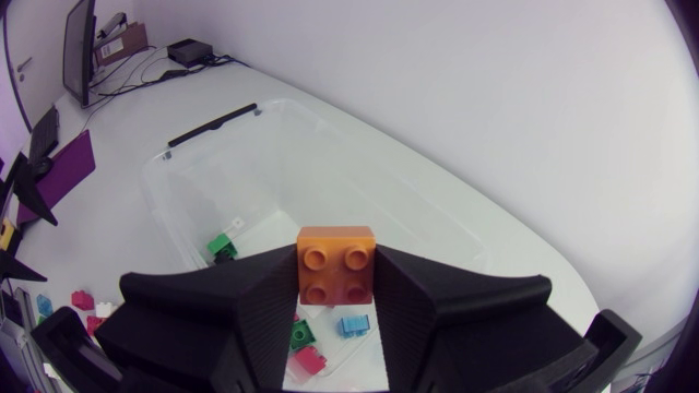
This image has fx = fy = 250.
Question: What is the distance between the camera and the orange brick at pixel x=335, y=262, in cm?
Answer: 10 centimeters

Question: How far away does the point at x=243, y=80 sit from the point where this was shot, in cm?
Answer: 66 centimeters

Question: Let me know the depth of the point at x=511, y=28. Answer in cm.
Answer: 28 centimeters

Question: Please tell me the depth of the point at x=383, y=273 as seen from the camera. Answer in cm.
Answer: 8 centimeters

Question: What's the depth to the point at x=524, y=45, in cm?
Answer: 28 centimeters

Question: Estimate the depth separation of the point at x=354, y=33 relative to the point at x=174, y=288. Answer in cm.
Answer: 43 centimeters

Question: The orange brick at pixel x=335, y=262 to the point at x=354, y=33, how far, in cm?
Answer: 52 centimeters

Question: i need the depth for the point at x=255, y=128
Answer in cm.
Answer: 26 centimeters

